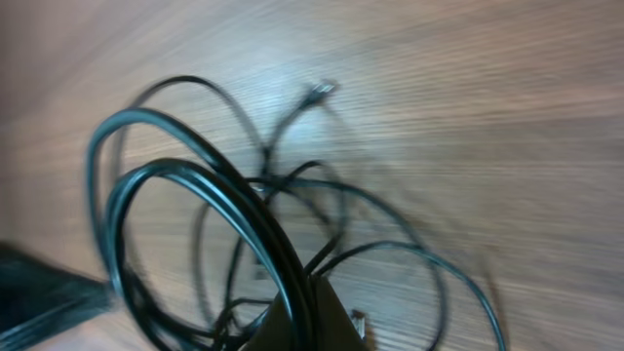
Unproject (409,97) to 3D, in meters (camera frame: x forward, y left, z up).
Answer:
(0.185, -0.059, 0.046)

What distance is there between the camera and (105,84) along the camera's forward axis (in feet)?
1.247

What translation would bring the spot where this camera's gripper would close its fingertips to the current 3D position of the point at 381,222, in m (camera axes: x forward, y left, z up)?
(0.106, -0.046, 0.004)

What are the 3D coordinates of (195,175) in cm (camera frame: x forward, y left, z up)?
(7.4, 2.6, 0.0)

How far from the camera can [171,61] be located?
1.002ft

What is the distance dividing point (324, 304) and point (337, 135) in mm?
152

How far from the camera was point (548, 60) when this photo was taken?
148 mm

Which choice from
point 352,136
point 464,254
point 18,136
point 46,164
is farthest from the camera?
point 18,136

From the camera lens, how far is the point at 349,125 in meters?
0.207

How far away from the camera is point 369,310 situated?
0.691ft

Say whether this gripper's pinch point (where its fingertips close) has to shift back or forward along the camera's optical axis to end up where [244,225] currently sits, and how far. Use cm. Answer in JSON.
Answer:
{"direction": "back", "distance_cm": 2.5}

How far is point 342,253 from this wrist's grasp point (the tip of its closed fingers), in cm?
12.7

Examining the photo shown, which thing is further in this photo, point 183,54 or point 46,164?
point 46,164

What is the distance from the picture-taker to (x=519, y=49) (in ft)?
0.505

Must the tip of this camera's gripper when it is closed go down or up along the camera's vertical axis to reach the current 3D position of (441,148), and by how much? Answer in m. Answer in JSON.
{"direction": "up", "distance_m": 0.049}

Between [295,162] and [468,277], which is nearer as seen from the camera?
[468,277]

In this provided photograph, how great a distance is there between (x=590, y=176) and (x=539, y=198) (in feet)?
0.071

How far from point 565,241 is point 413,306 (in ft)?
0.288

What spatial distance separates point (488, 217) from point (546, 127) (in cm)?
5.2

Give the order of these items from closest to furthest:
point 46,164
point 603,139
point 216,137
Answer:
point 603,139
point 216,137
point 46,164

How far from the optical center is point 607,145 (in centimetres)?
13.9

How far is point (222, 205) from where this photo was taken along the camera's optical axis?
71mm

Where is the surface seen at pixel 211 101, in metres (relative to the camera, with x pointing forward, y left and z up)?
(0.278, 0.086, 0.064)

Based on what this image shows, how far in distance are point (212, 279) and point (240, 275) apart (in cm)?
4.0

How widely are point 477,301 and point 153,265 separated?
1.066ft

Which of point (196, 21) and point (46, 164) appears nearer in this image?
point (196, 21)

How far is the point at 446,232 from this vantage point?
0.180 meters
